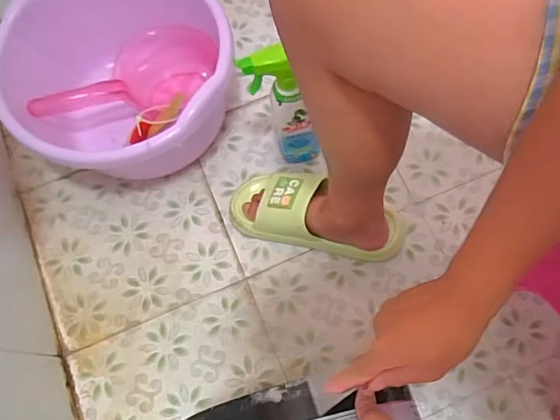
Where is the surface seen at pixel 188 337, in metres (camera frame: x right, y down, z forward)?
(-0.139, 0.195, 0.719)

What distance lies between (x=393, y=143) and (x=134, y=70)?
59.5 centimetres

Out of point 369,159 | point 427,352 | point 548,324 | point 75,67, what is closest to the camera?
point 427,352

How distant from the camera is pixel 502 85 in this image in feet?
1.063

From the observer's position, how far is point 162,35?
0.873 m

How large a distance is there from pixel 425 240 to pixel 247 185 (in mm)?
298

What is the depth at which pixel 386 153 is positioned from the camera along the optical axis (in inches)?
19.02

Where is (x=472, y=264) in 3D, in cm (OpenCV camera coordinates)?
(13.7, 3.9, 31.7)

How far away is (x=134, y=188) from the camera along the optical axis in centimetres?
84.0

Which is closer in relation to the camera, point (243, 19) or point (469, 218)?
point (469, 218)

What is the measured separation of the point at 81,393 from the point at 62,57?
54.6cm

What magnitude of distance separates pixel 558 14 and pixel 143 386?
67.3 cm

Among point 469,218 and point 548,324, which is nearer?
point 548,324

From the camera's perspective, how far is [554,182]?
0.901 feet

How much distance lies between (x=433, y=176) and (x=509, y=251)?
488 mm

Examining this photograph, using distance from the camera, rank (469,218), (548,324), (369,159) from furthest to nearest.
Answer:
1. (469,218)
2. (548,324)
3. (369,159)

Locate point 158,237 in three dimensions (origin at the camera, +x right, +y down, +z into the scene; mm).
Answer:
(-198, 47, 801)

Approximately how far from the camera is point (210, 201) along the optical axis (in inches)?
31.91

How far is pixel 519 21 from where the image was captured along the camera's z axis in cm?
30.0

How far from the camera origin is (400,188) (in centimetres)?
77.0

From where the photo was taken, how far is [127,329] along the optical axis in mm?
736

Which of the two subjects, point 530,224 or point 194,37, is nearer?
point 530,224

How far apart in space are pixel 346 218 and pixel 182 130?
0.865ft
